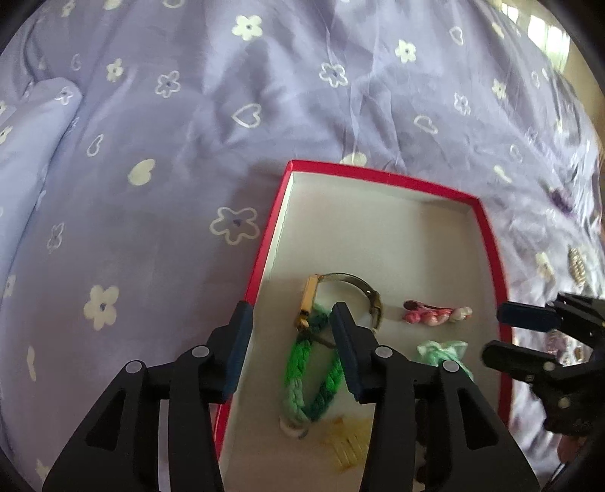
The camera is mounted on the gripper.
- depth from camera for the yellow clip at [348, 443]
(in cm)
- Roughly 11.0cm.
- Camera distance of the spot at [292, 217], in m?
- Roughly 0.204m.
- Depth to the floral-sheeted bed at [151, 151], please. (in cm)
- Roughly 22.9cm.
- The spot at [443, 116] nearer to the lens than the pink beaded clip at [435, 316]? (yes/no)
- No.
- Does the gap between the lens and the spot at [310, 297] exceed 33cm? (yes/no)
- No.
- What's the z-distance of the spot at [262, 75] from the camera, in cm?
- Roughly 23.9cm.
